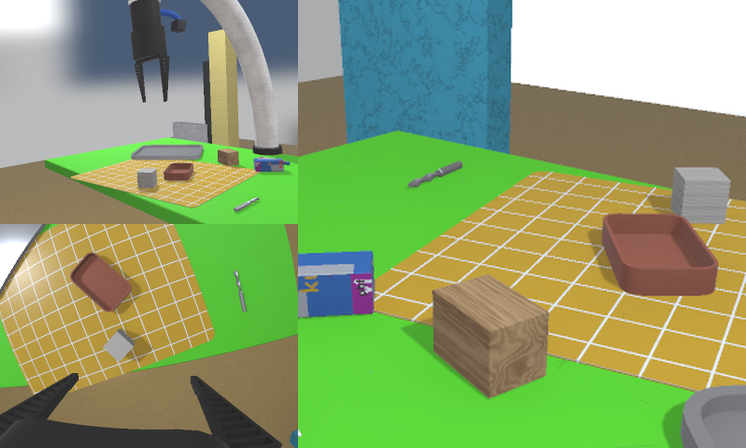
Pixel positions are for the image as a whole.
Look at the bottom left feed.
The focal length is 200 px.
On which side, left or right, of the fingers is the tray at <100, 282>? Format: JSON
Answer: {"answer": "left"}
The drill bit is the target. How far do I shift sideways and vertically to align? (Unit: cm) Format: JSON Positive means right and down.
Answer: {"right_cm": 18.2, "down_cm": -7.6}
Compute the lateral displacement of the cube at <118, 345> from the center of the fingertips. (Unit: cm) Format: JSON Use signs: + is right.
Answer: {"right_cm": -3.8}
